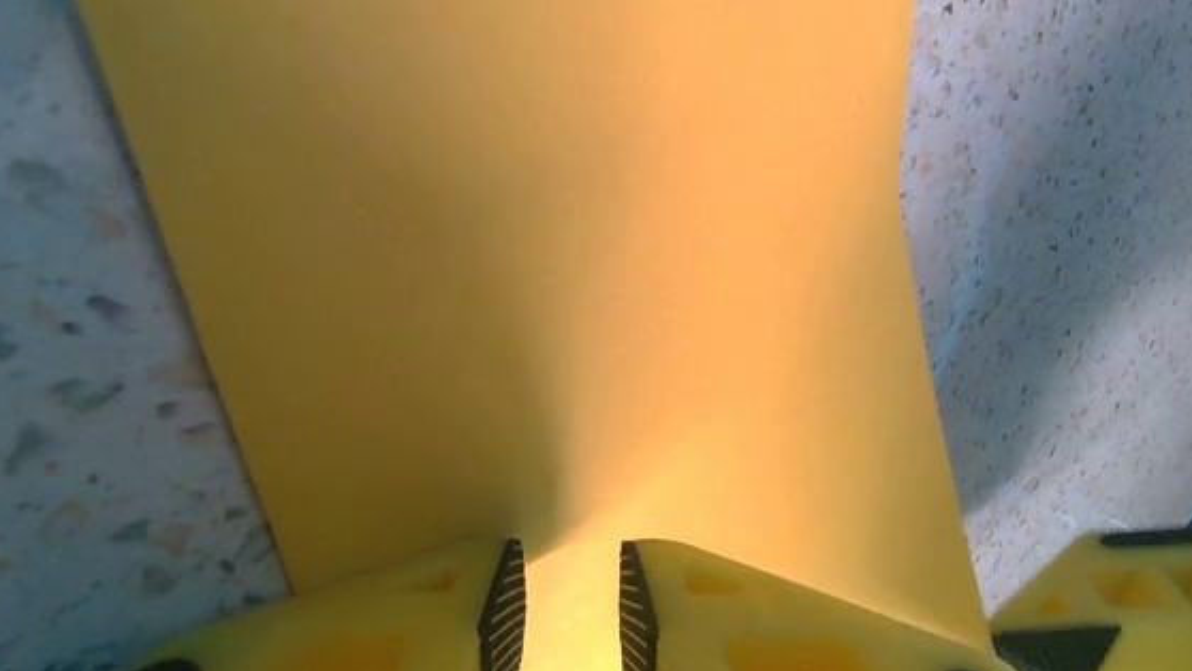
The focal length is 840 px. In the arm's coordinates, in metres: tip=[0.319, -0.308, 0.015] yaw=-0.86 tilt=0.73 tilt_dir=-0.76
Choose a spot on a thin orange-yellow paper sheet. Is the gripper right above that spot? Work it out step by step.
Thin orange-yellow paper sheet: pixel (522, 165)
Spot straight below the gripper: (551, 561)
Gap right in the image: about -0.003 m
Gap up in the image: about 0.047 m
Image right, in the arm's axes = (cos(yaw), sin(yaw)) = (cos(-0.86), sin(-0.86)) = (0.652, -0.758)
Image up, in the arm's axes = (-sin(yaw), cos(yaw)) = (0.758, 0.652)
Move = gap right * image right + gap up * image up = -0.003 * (0.652, -0.758) + 0.047 * (0.758, 0.652) = (0.034, 0.033) m
New position = tip + move = (0.319, -0.308) + (0.034, 0.033) = (0.353, -0.275) m
Length of the move = sqrt(0.034^2 + 0.033^2) = 0.047 m
Lined up (within 0.02 m)? 0.047 >= 0.02, so no
